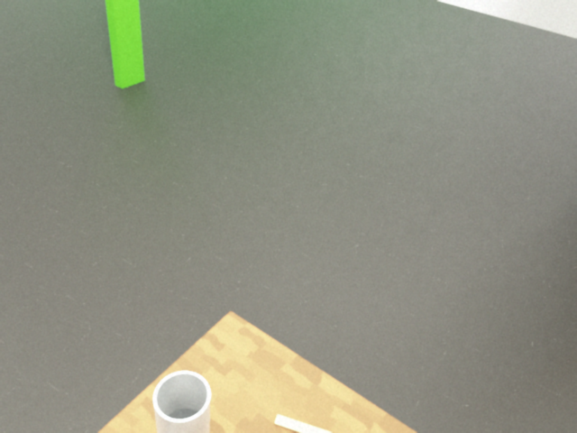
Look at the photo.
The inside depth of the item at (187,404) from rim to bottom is 2.4 inches.
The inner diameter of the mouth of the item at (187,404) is 1.7 inches.
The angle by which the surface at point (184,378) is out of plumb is 1°.
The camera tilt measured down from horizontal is 38°.
